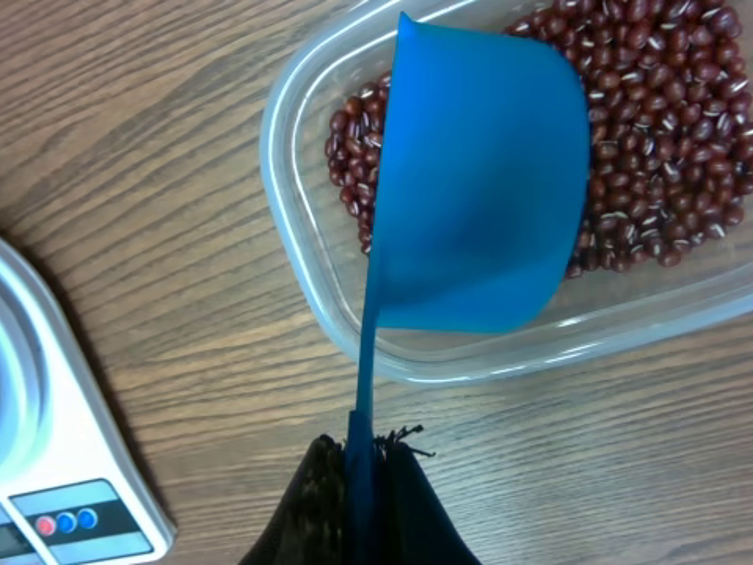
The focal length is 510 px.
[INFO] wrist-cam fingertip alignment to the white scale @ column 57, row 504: Left 17.4 cm, then down 15.4 cm.
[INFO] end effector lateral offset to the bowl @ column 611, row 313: Right 7.3 cm.
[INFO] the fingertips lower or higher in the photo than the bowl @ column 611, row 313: Lower.
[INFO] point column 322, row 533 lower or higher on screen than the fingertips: Lower.
